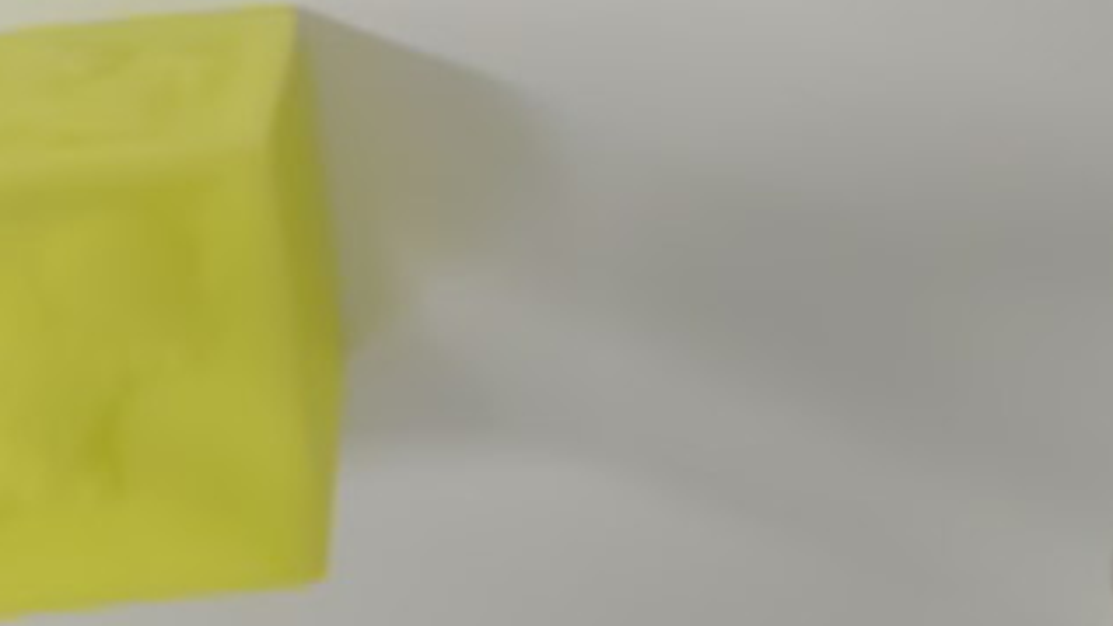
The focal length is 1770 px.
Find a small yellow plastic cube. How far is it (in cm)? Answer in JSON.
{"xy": [47, 246], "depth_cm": 19.0}
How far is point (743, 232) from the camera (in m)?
0.243
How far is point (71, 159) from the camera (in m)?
0.188
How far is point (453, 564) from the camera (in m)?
0.257
